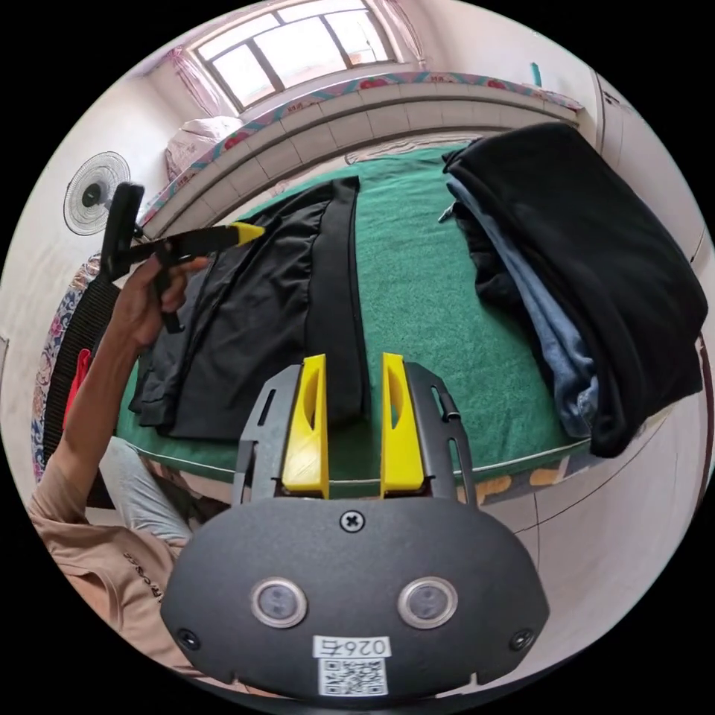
1. Is the surface at column 499, row 239 or is the surface at column 410, row 540 the farther one from the camera?
the surface at column 499, row 239
2. Is the surface at column 300, row 461 or is the surface at column 372, row 429 the farther one from the camera?
the surface at column 372, row 429
3. Is the surface at column 224, row 256 or is the surface at column 431, row 468 the farther one from the camera?
the surface at column 224, row 256
4. How far from the camera would you say the surface at column 297, row 437 is (meters)?
0.072 m
5. From the surface at column 410, row 540, how far is the surface at column 431, row 468 (meters)?
0.027 m
